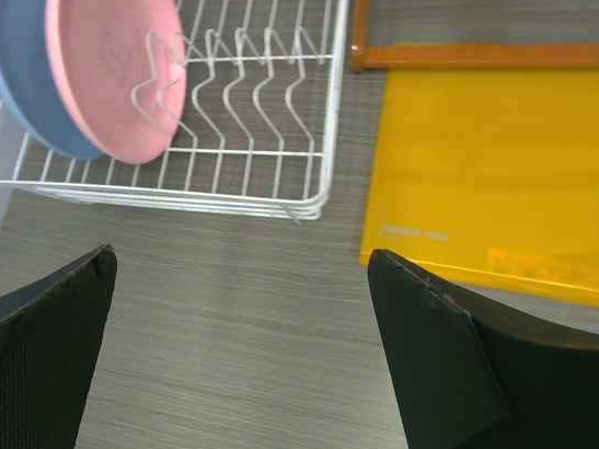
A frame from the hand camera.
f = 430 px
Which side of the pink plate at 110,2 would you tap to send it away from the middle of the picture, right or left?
Right.
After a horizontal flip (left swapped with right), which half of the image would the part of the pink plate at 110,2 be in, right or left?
Right.
